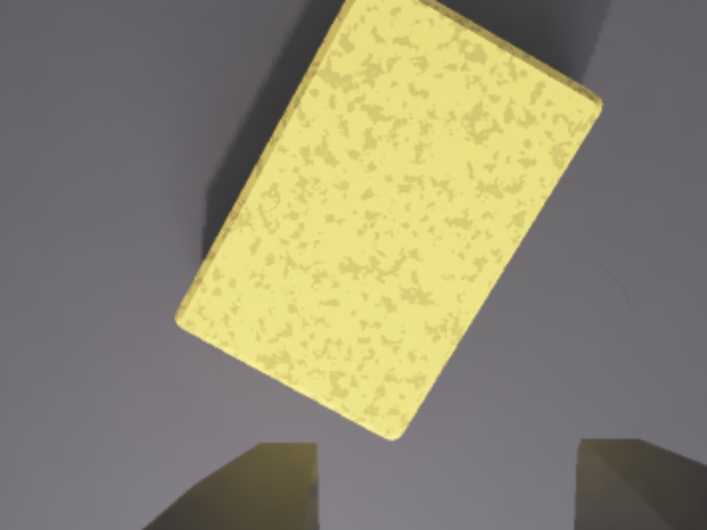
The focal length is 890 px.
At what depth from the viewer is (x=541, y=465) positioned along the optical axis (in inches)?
9.84

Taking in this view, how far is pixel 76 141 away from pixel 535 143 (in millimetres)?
119

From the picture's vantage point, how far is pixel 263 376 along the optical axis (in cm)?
24.7

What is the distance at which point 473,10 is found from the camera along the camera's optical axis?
8.74 inches

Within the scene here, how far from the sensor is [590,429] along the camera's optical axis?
0.247 metres

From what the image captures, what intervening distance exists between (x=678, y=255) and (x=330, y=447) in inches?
4.23

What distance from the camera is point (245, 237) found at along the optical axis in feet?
0.679

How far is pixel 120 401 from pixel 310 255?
0.263 ft

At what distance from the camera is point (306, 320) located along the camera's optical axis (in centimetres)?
21.1

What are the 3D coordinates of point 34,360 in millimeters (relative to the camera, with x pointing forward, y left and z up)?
(248, 88, -26)

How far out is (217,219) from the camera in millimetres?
237

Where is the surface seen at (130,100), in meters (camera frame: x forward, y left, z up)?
(0.230, 0.058, 0.043)

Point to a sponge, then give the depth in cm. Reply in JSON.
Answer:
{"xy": [386, 203], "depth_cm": 20.4}

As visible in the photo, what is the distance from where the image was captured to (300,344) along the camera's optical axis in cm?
21.3
